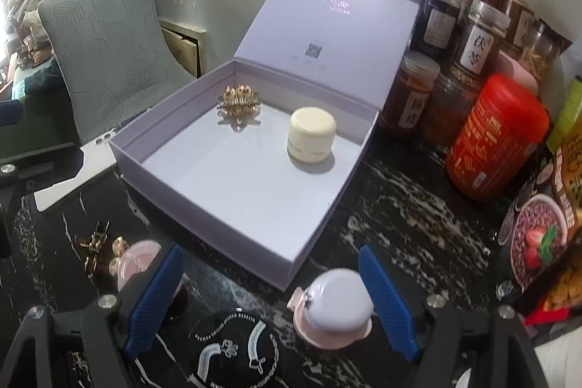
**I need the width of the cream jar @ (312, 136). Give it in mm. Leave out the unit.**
52

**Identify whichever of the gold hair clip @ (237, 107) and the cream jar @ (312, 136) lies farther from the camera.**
gold hair clip

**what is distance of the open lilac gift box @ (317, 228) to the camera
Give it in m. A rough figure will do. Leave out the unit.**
0.21

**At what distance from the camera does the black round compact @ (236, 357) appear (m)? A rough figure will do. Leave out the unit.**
0.16

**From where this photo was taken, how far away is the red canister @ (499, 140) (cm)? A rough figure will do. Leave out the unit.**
23

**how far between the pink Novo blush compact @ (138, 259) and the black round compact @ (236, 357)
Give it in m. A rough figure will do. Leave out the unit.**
0.11

